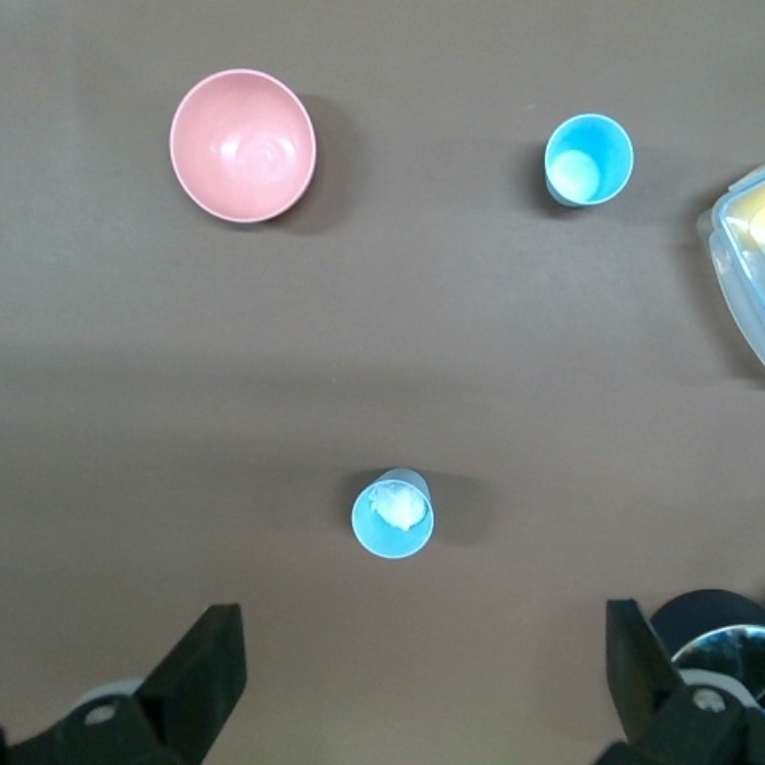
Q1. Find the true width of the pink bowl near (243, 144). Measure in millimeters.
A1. 134 mm.

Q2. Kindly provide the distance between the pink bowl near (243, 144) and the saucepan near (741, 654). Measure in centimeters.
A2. 69.2 cm.

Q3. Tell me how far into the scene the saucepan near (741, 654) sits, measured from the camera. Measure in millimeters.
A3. 595 mm.

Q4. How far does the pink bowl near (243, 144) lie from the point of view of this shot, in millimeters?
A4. 593 mm.

